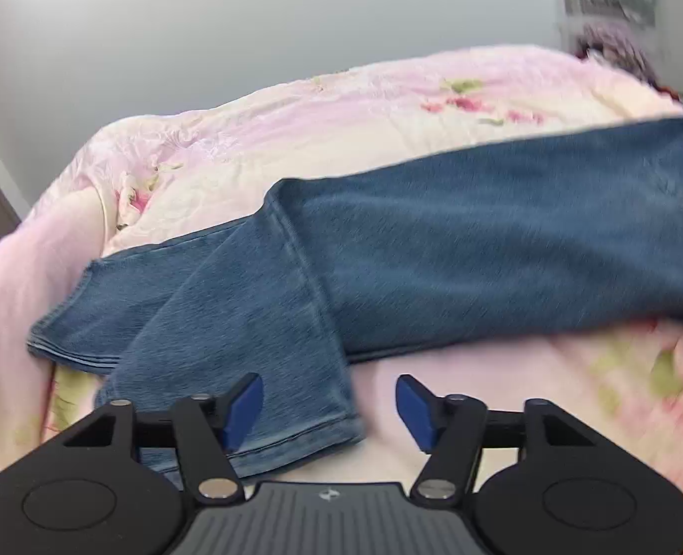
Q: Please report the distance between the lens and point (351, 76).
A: about 695mm
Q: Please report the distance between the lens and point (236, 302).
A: about 262mm
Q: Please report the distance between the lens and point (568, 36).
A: about 1475mm
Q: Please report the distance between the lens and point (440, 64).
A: about 658mm
